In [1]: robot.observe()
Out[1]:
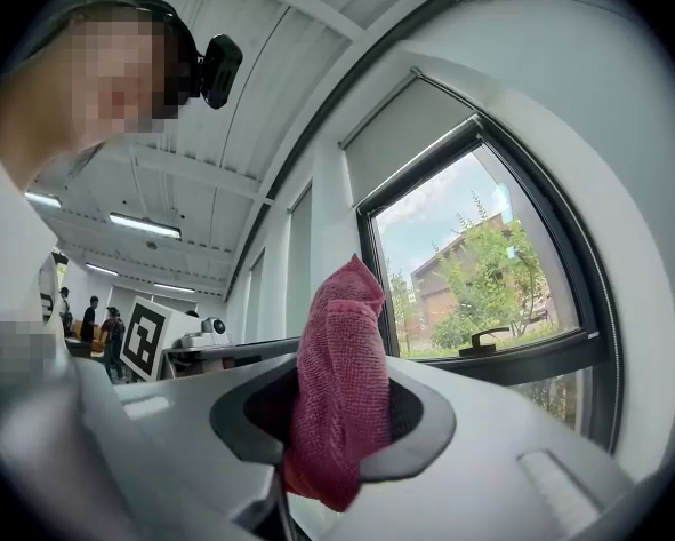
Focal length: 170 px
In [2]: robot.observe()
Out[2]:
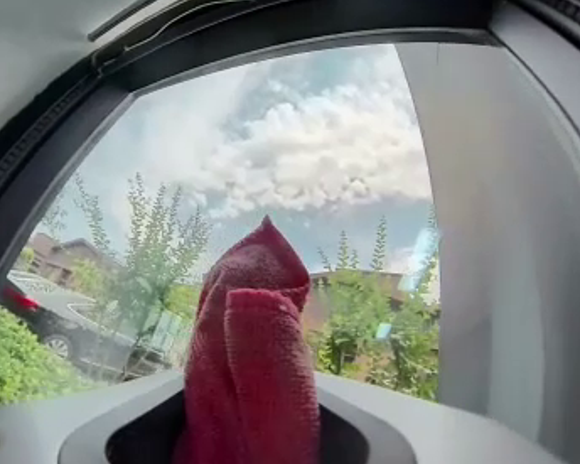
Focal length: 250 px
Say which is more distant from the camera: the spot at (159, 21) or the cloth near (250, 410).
That would be the spot at (159, 21).
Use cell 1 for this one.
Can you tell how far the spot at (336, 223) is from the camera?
It's 811 mm away.
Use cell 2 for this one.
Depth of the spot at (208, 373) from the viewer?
Roughly 68 mm from the viewpoint.
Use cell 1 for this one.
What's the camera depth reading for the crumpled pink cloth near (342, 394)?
It's 62 mm away.
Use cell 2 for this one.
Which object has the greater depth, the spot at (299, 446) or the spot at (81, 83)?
The spot at (81, 83) sits farther back.
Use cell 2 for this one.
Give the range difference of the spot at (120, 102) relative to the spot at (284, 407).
372 mm, approximately.
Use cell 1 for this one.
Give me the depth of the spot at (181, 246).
The depth is 2697 mm.
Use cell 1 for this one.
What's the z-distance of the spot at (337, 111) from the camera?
Approximately 955 mm.
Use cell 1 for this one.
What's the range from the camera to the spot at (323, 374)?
Roughly 70 mm.
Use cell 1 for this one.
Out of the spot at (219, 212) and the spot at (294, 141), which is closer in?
The spot at (294, 141) is closer.
